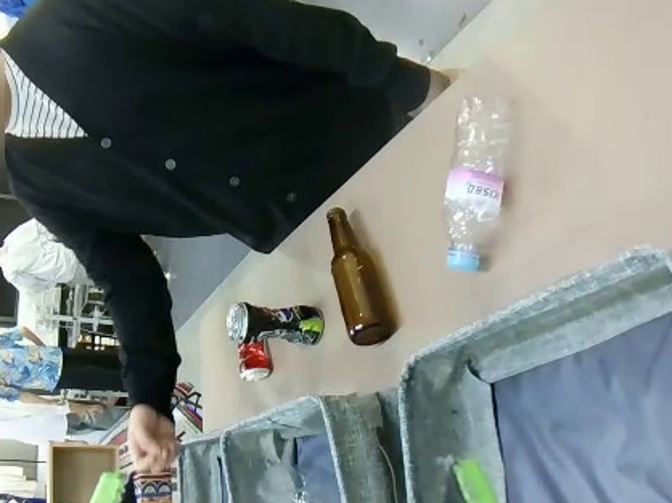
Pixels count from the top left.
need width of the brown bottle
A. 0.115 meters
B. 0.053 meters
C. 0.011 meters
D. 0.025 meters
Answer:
B
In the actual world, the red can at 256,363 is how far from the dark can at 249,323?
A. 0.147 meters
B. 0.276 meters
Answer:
A
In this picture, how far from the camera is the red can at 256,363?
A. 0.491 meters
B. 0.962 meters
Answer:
B
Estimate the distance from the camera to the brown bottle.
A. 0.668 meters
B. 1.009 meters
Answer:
A
